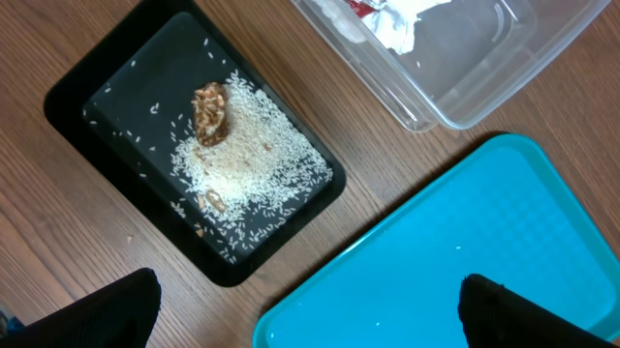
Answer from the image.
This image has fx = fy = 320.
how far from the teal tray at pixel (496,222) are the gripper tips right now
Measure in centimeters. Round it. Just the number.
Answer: 36
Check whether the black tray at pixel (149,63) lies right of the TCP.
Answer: Nope.
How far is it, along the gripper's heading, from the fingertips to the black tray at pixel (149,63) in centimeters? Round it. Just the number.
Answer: 29
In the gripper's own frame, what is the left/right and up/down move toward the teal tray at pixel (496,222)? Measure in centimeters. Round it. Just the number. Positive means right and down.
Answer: (22, 15)
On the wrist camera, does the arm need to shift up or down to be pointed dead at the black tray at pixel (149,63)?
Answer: up
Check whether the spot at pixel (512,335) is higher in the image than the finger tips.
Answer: Nope.
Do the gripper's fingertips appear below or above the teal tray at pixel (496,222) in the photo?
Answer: Below.
